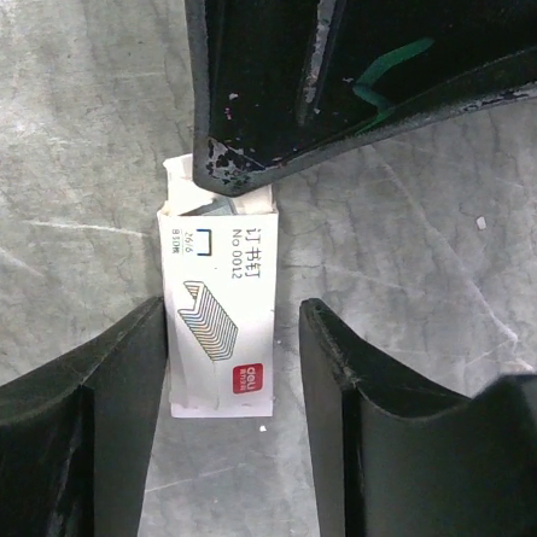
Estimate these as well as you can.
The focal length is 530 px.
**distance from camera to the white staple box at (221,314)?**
13.9 cm

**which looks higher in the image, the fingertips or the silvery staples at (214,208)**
the silvery staples at (214,208)

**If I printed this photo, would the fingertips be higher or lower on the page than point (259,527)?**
higher

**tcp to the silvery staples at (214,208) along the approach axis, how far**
1.0 cm

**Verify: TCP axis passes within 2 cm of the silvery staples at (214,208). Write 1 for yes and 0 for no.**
0

